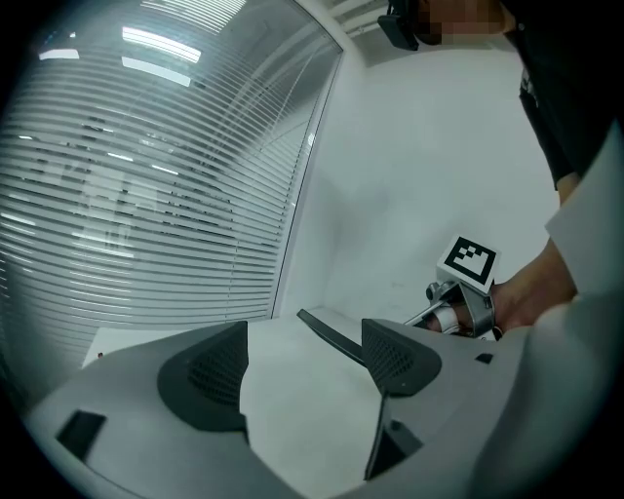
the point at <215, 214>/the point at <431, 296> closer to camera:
point at <431, 296>
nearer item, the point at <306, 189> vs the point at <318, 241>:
point at <306, 189>
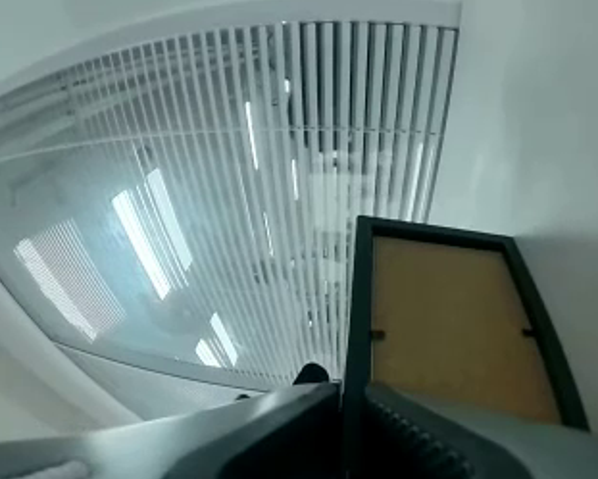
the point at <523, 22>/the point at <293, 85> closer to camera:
point at <523, 22>
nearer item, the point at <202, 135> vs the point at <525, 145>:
point at <525, 145>
